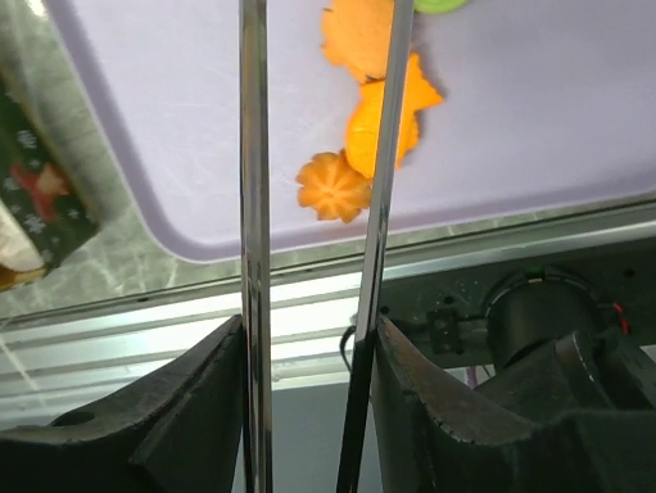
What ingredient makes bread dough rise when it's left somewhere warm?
Yeast
The point at <185, 280>: how much farther than the lilac tray near <575, 114>? (in inches) Round it. Write numbers in words.
three inches
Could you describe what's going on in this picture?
A gripper with two long, thin fingers is pointing over a shallow tray that holds a few orange pieces and a bit of something green. The tray rests on a grey-green marbled surface, with a patterned dark green item off to the left. Metal rails and black machine parts run along the near edge.
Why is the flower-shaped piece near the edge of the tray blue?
It isn't blue; the flower-shaped piece is orange.
What's the z-distance of the point at <530, 72> from the camera? (in inches) Round it. Write numbers in words.
ten inches
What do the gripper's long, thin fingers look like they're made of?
Shiny metal, by the look of it
Let me know the depth of the point at <295, 66>. (in inches) Round it. Write numbers in words.
ten inches
